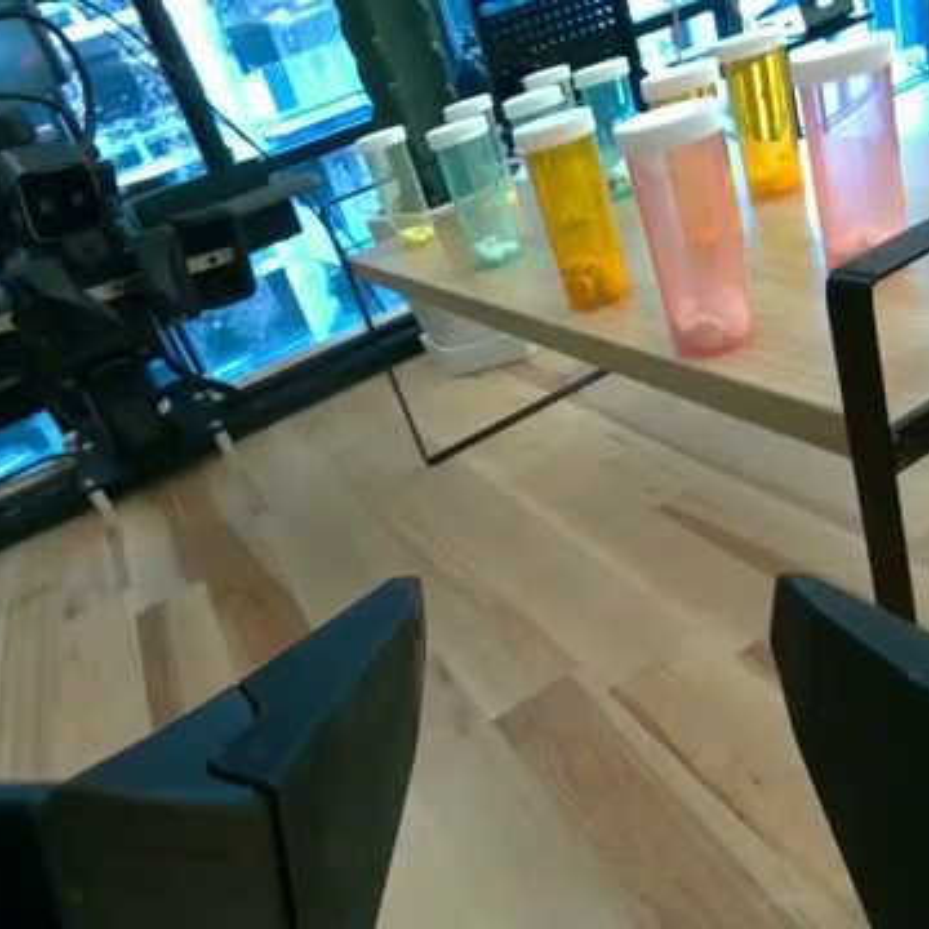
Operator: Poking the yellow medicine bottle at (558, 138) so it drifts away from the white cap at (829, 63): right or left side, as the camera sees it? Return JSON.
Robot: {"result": "right"}
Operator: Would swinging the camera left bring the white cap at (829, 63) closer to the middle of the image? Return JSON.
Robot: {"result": "no"}
